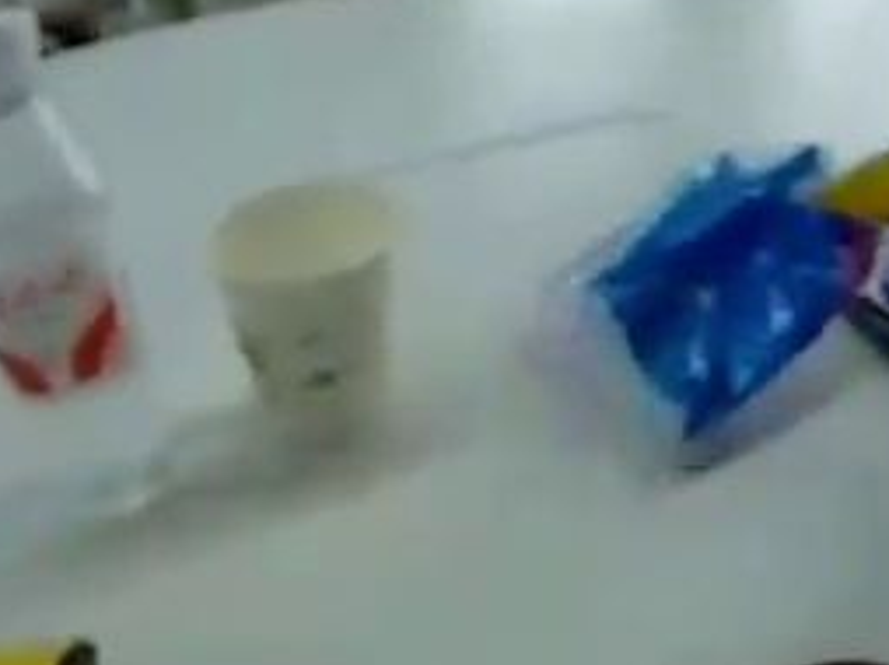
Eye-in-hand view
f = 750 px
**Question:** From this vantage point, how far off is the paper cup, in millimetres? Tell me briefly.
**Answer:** Approximately 262 millimeters.

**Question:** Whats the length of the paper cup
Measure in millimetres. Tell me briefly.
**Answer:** I'd guess 94 millimeters.

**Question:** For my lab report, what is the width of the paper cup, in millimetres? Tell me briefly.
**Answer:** Around 55 millimeters across.

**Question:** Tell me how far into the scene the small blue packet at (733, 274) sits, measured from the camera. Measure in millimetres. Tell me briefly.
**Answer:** Close to 287 millimeters.

